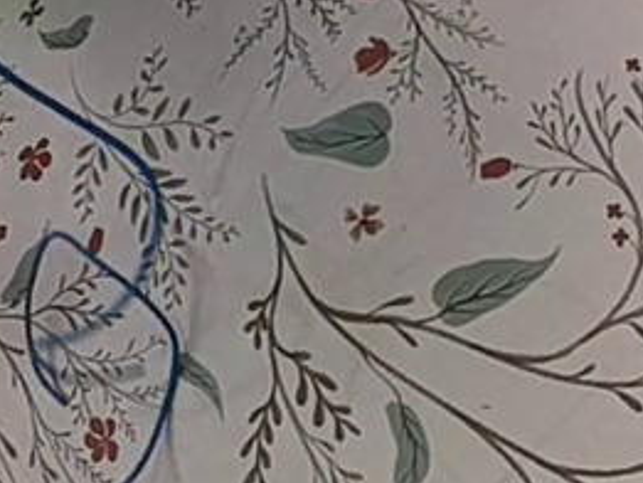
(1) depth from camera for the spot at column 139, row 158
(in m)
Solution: 0.26 m
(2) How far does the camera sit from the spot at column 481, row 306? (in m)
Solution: 0.20 m
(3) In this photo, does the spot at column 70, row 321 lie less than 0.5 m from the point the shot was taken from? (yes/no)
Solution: yes
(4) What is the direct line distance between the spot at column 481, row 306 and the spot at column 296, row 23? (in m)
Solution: 0.11 m
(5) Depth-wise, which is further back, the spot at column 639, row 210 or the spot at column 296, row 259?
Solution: the spot at column 296, row 259
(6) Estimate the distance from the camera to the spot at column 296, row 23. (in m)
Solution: 0.25 m
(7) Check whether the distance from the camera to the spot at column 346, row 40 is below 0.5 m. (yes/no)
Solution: yes
